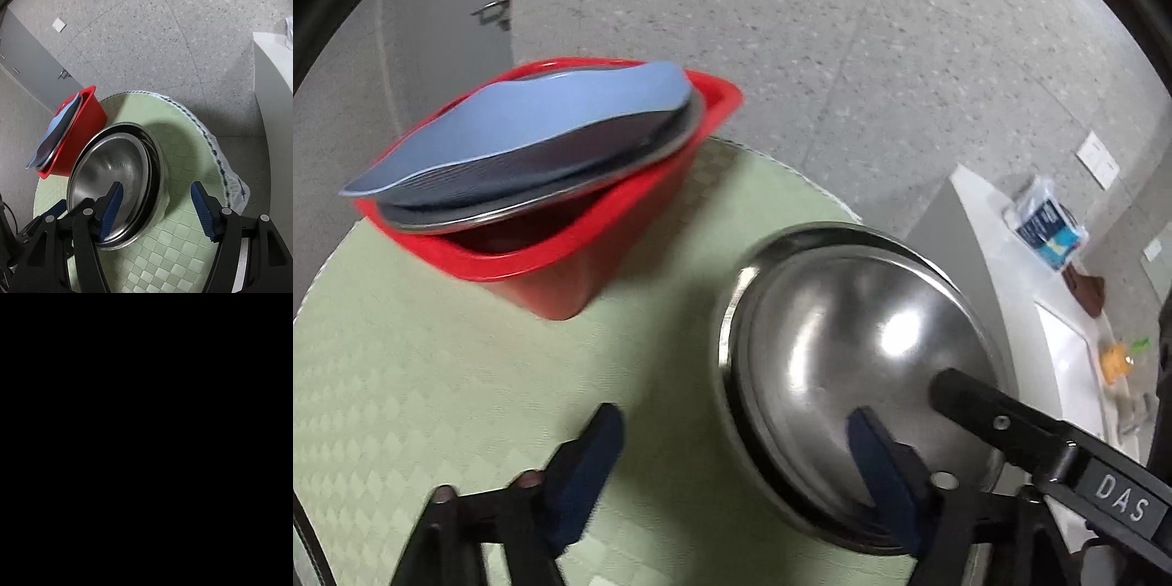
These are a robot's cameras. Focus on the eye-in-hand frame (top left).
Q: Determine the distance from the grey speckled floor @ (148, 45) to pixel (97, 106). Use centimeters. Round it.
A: 53 centimetres
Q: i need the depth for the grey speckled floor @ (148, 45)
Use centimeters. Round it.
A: 57 centimetres
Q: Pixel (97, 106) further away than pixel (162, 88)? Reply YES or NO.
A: NO
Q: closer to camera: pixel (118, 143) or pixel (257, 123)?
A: pixel (118, 143)
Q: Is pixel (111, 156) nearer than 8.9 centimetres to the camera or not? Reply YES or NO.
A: NO
